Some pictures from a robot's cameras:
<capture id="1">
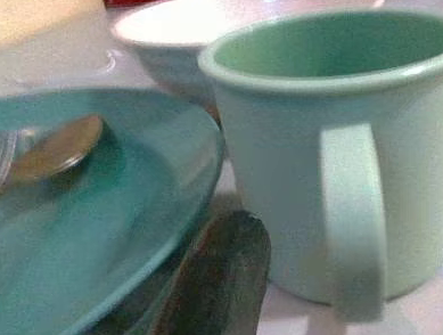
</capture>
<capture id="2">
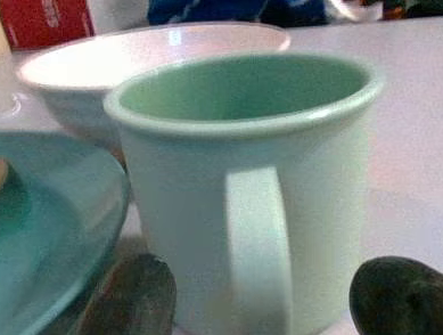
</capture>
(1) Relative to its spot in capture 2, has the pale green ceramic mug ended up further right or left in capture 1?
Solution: right
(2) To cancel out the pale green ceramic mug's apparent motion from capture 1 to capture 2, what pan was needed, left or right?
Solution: left
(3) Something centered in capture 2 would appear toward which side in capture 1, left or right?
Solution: right
